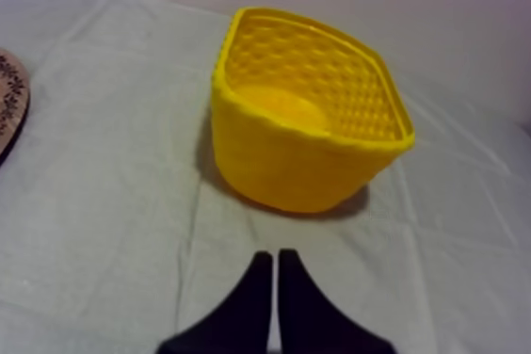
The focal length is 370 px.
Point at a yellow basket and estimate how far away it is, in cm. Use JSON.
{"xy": [315, 113], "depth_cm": 43.9}
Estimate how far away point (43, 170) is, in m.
0.264
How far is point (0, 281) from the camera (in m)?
0.192
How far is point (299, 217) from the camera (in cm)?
32.8
